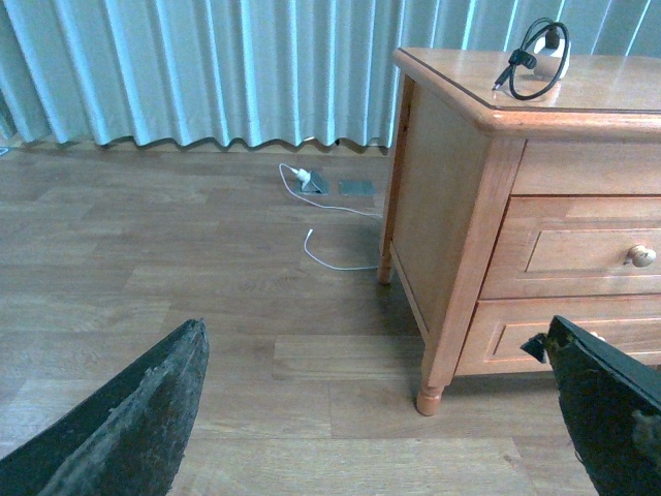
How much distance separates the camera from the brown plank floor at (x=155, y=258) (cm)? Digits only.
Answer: 103.1
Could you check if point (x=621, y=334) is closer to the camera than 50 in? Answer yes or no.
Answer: yes
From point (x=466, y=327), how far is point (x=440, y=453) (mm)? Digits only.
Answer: 226
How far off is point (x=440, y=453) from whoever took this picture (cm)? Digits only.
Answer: 63.4
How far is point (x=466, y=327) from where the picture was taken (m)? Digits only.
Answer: 0.553
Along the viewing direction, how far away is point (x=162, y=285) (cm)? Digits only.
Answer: 95.2
